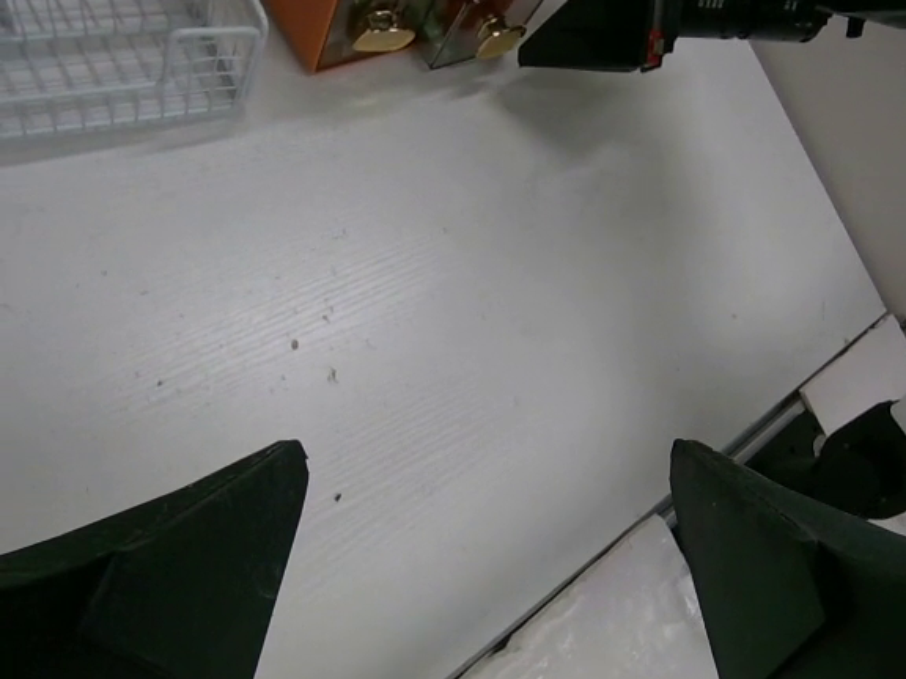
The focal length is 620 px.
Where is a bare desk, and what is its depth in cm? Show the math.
Pixel: (474, 283)
Edges: (238, 133), (588, 557)
Size in the image = sqrt((588 - 238)**2 + (557 - 133)**2) = 550 px
Real size ~ 34.1 cm
Depth = focal length * real size / size in the image = 620 * 34.1 / 550 = 38.4 cm
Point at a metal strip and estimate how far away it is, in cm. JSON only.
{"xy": [740, 442], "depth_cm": 50.2}
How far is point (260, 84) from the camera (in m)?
0.372
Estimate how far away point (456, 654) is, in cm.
35.2
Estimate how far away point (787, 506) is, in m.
0.098
